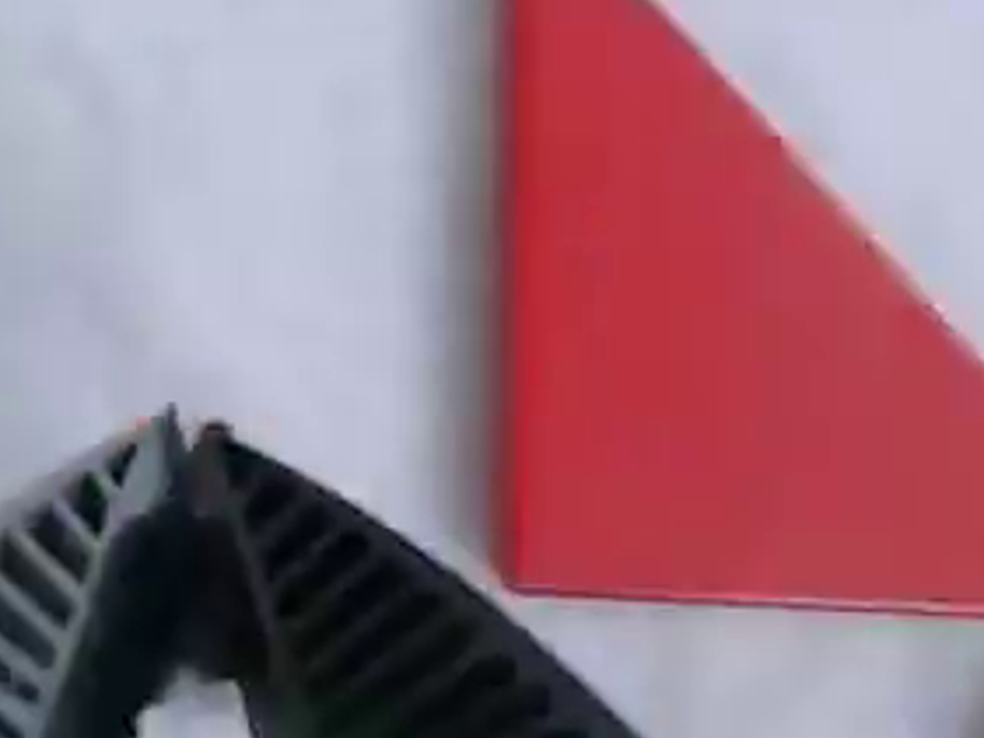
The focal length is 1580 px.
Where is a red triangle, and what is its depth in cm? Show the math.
Location: (747, 417)
Endpoints: (505, 575), (870, 243)
Size in pixels = √((870 - 505)² + (575 - 243)²) = 493 px
Real size ≈ 4.5 cm
Distance = focal length · real size / size in pixels = 1580 · 4.5 / 493 = 14.4 cm
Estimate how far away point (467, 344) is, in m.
0.149
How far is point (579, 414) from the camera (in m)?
0.142
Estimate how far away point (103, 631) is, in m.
0.104
